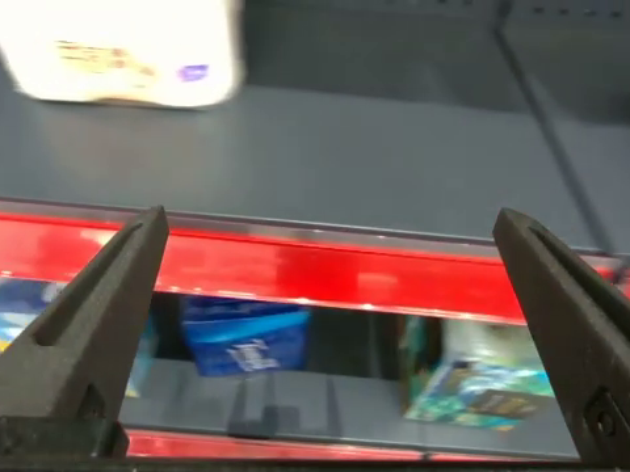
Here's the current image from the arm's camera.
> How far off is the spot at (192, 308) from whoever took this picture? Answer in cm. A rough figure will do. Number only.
45
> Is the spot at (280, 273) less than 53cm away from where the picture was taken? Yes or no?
yes
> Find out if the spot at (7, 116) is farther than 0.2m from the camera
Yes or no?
yes
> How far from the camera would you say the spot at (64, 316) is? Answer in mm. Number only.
81
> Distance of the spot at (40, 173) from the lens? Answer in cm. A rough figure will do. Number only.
27
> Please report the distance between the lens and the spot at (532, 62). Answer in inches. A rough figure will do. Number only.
16
